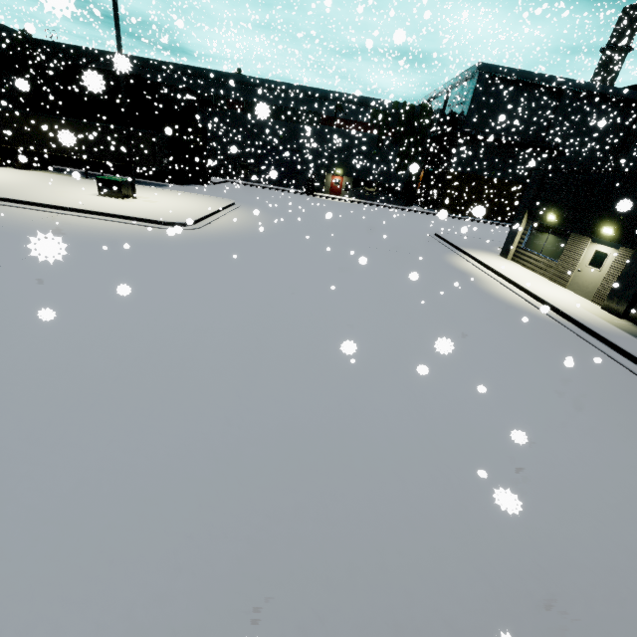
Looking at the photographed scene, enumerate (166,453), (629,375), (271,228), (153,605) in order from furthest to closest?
1. (271,228)
2. (629,375)
3. (166,453)
4. (153,605)

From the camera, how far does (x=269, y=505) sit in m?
3.86

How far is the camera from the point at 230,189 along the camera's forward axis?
3241 centimetres

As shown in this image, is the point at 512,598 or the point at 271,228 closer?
the point at 512,598

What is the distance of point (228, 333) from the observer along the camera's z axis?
23.9 ft

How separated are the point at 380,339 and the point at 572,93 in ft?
155

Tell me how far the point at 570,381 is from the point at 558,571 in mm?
5335

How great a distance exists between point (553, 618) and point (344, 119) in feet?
141

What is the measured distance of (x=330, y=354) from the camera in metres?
7.10

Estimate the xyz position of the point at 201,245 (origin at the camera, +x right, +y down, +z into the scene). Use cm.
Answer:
(-487, -305, 1327)

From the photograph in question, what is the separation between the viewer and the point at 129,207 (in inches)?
652

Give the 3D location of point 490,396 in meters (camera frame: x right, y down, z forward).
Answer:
(3.54, 1.61, 6.56)

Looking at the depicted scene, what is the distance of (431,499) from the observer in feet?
13.9

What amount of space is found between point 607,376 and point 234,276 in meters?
10.9

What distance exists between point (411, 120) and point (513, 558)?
42986 millimetres

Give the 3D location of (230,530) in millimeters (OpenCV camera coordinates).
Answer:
(-977, 2356, 3531)

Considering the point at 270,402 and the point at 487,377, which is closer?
the point at 270,402

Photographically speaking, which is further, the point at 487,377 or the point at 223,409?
the point at 487,377

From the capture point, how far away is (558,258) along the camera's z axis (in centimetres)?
1547

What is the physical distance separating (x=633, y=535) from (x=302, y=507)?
14.4 ft

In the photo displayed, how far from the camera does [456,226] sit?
32562 mm

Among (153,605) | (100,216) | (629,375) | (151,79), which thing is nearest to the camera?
(153,605)

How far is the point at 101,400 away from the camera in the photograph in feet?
16.2
